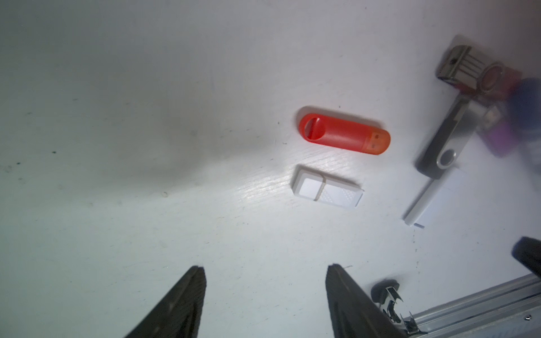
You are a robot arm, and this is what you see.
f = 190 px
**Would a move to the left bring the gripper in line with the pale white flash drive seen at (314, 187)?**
No.

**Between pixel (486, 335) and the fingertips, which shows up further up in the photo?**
The fingertips.

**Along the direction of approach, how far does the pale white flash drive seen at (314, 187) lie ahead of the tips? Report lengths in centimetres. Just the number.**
5

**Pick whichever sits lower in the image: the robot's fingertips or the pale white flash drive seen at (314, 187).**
The robot's fingertips.

